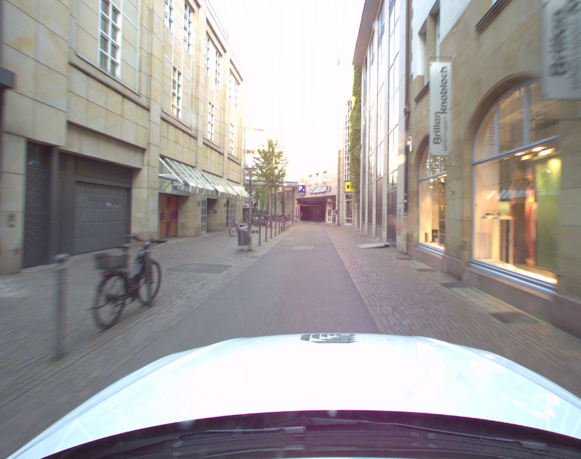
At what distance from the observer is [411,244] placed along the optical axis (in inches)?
427

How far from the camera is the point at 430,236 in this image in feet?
35.6

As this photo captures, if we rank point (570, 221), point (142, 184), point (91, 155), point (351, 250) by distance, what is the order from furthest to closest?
point (142, 184), point (351, 250), point (91, 155), point (570, 221)

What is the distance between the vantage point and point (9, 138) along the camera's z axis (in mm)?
7961

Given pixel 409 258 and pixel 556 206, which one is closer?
pixel 556 206

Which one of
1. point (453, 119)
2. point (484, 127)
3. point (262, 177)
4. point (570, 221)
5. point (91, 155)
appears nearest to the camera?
point (570, 221)

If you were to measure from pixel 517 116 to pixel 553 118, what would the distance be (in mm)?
3315

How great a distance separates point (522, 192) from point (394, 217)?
708 cm

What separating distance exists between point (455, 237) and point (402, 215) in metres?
4.40

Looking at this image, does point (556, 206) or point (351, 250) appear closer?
point (556, 206)

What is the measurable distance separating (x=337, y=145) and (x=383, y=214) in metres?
21.3

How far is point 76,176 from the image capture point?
11.0 metres

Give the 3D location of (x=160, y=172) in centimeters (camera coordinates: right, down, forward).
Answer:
(-573, -257, 1554)

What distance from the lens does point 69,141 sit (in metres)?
10.1

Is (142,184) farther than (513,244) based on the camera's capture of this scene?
Yes

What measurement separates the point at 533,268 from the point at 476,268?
1388mm

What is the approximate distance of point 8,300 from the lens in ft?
20.0

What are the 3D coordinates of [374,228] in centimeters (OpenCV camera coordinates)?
(460, -5, 1763)

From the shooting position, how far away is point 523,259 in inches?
225

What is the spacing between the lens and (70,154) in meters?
10.5

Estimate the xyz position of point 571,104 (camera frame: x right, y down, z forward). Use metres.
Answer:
(3.44, -1.50, 3.67)

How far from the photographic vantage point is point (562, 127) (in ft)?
12.6

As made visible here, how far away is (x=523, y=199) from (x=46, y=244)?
37.7 feet
